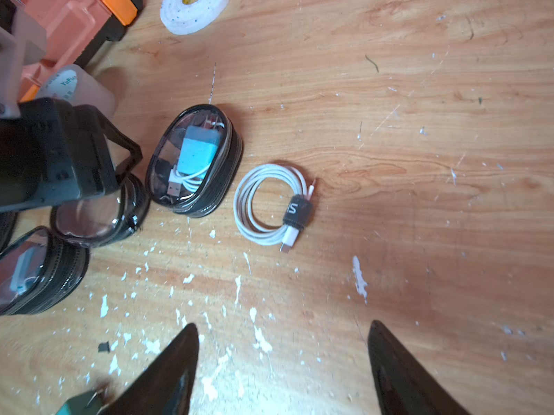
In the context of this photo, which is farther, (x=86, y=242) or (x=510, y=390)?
(x=86, y=242)

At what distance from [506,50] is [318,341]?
27.7 centimetres

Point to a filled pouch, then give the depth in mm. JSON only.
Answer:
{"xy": [194, 160], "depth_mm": 229}

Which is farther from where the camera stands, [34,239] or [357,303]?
[34,239]

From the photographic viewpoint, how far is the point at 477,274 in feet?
0.51

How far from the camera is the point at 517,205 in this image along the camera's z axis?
0.16 metres

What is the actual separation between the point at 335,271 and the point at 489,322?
0.330ft

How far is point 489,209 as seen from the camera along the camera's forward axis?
163mm

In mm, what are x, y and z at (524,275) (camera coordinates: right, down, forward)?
(162, 42, 147)

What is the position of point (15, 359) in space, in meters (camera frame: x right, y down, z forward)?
(-0.284, 0.155, 0.266)

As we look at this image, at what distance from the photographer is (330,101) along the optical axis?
0.23 meters

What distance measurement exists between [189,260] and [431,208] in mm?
218

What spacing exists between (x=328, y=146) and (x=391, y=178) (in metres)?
0.06

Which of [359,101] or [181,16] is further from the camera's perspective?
[181,16]

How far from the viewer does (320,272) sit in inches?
7.47

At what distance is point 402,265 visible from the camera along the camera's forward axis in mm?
172

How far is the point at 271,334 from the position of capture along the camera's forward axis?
18.8 centimetres

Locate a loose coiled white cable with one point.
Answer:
(272, 205)

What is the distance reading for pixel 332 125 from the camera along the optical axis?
22.5 cm
